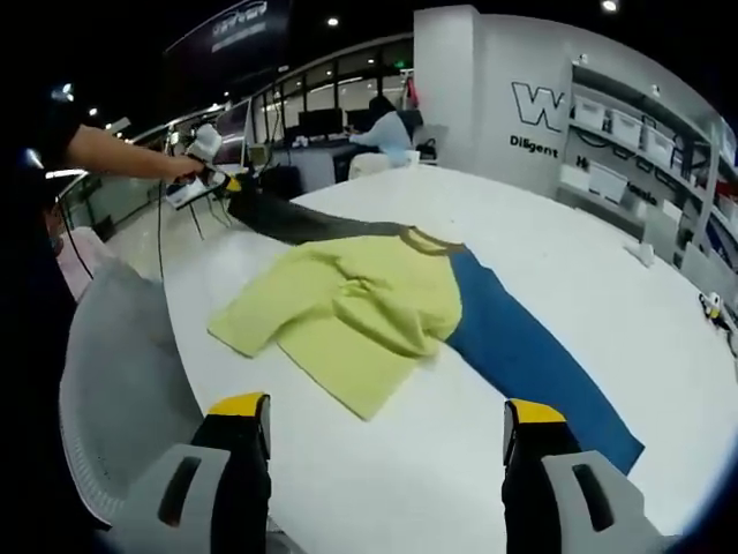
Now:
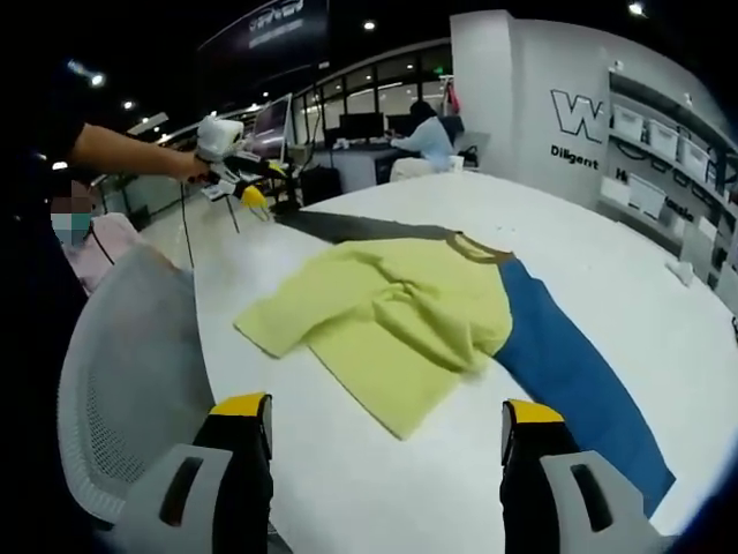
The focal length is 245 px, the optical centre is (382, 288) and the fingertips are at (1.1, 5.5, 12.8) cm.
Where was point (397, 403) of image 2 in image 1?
[360, 389]
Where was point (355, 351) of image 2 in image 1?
[320, 345]
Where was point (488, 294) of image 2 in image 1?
[439, 285]
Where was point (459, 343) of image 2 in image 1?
[411, 331]
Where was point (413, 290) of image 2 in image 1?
[368, 285]
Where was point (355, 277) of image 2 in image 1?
[315, 276]
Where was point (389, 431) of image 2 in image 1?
[354, 413]
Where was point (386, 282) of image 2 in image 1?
[344, 279]
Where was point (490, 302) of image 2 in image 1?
[441, 292]
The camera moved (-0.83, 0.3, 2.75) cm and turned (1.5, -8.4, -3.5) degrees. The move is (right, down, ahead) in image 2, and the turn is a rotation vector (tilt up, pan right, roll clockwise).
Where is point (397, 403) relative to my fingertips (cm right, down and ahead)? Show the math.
Match in image 1: (360, 389)
Lens distortion: small
Corrected for the turn = (360, 389) rotated by (-1.5, 8.4, 3.5) degrees = (390, 396)
Shift in x = 390 - 397 = -7 px, too small to triangulate
Estimated depth: about 20.5 cm
Right of the camera: about 1.3 cm
Down from the camera: about 10.4 cm
Offset = (right, down, depth) - fingertips = (1.3, 10.4, 20.5) - (1.1, 5.5, 12.8) = (0.2, 4.9, 7.7) cm
Between the fingers? no
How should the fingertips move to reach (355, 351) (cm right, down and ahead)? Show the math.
Match in image 1: (320, 345)
Lens distortion: small
Corrected for the turn = (320, 345) rotated by (-1.5, 8.4, 3.5) degrees = (353, 347)
Shift in y = 347 - 351 = -4 px, too small to triangulate
Estimated depth: about 25.6 cm
Right of the camera = (x - centre x) * depth / focal length = (355 - 382) * 25.6 / 245 = -2.8 cm
Down from the camera = (y - centre y) * depth / focal length = (351 - 288) * 25.6 / 245 = 6.6 cm
Offset = (right, down, depth) - fingertips = (-2.8, 6.6, 25.6) - (1.1, 5.5, 12.8) = (-3.9, 1.1, 12.8) cm
Between the fingers? no
